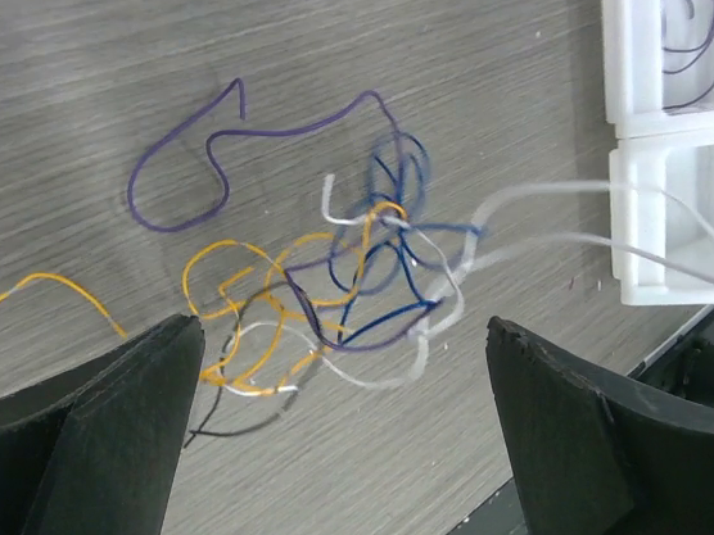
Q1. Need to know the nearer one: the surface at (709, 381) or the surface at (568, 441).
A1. surface at (568, 441)

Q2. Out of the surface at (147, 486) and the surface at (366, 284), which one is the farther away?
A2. surface at (366, 284)

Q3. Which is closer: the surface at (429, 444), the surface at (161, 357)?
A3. surface at (161, 357)

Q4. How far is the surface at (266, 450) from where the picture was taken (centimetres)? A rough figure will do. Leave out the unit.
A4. 26

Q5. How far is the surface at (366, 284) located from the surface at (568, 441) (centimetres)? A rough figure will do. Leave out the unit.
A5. 19

